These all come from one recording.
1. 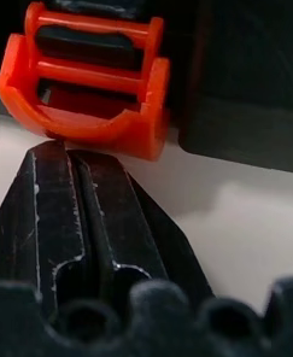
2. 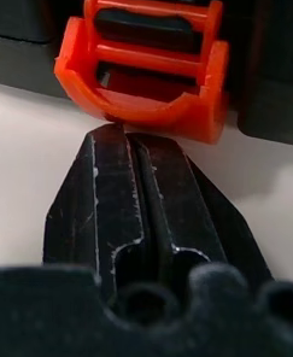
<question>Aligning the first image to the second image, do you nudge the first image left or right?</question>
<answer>right</answer>
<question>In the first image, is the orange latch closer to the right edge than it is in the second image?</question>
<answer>no</answer>
